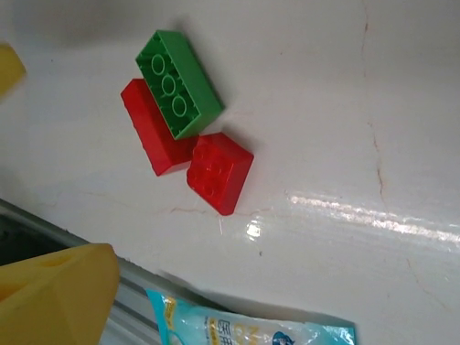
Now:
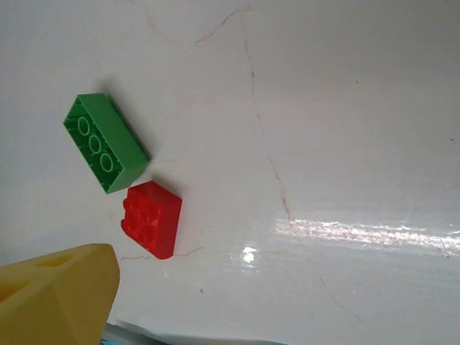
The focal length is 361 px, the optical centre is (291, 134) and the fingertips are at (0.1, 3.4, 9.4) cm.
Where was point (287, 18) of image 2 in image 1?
out of view
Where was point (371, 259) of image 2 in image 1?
out of view
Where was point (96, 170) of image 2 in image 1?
[166, 113]
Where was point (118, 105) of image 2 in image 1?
[194, 46]
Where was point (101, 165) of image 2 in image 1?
[173, 108]
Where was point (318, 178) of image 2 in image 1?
[426, 151]
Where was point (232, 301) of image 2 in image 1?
[295, 269]
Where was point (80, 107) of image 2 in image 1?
[158, 44]
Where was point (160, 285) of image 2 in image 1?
[213, 242]
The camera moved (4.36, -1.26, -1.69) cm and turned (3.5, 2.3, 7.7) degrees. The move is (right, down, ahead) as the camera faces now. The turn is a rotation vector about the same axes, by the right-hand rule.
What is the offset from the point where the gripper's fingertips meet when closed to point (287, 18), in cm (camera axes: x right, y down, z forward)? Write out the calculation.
Same point in image 1: out of view, so can't triangulate
Estimated depth ≈ 18.0 cm
Right of the camera = (x − centre x) × depth / focal length = (287 − 291) × 18.0 / 361 = -0.2 cm
Down from the camera = (y − centre y) × depth / focal length = (18 − 134) × 18.0 / 361 = -5.8 cm
From the fingertips = (right, down, depth) − fingertips = (-0.2, -5.8, 18.0) − (0.1, 3.4, 9.4) = (-0.3, -9.2, 8.6) cm
Between the fingers? no
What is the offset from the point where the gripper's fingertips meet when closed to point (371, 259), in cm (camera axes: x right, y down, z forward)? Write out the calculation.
Same point in image 1: out of view, so can't triangulate
Estimated depth ≈ 17.8 cm
Right of the camera = (x − centre x) × depth / focal length = (371 − 291) × 17.8 / 361 = 3.9 cm
Down from the camera = (y − centre y) × depth / focal length = (259 − 134) × 17.8 / 361 = 6.2 cm
From the fingertips = (right, down, depth) − fingertips = (3.9, 6.2, 17.8) − (0.1, 3.4, 9.4) = (3.8, 2.8, 8.4) cm
Between the fingers? no
